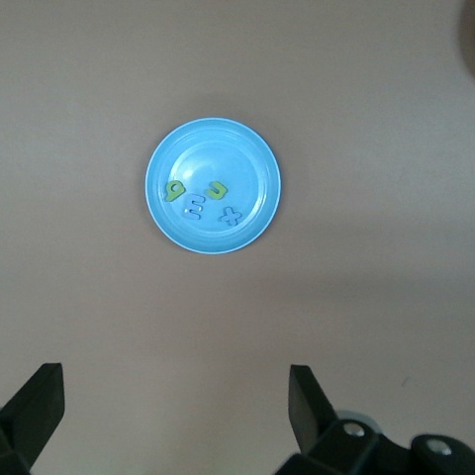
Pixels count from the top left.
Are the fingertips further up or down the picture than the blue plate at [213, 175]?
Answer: down
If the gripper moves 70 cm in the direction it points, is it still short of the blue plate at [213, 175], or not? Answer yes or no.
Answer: no
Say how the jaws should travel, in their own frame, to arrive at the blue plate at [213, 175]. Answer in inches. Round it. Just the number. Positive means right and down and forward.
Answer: 1, -5, 17
